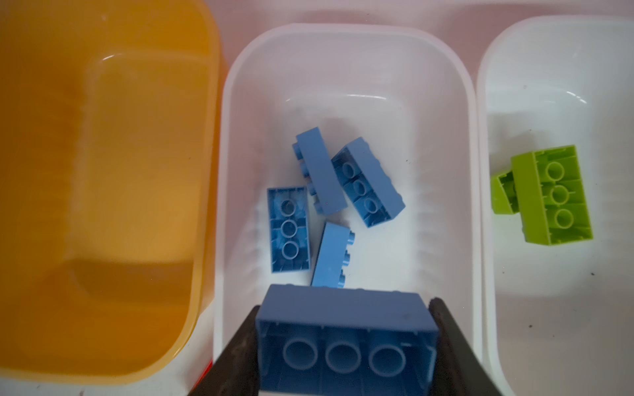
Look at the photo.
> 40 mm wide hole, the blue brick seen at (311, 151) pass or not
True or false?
true
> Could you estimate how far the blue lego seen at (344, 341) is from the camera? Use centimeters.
7.4 cm
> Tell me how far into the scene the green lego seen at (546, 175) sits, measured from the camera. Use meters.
0.159 m
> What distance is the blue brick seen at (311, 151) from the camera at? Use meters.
0.172 m
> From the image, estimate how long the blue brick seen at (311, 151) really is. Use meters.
0.063 m
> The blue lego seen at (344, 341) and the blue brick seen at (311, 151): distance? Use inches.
4.9 in
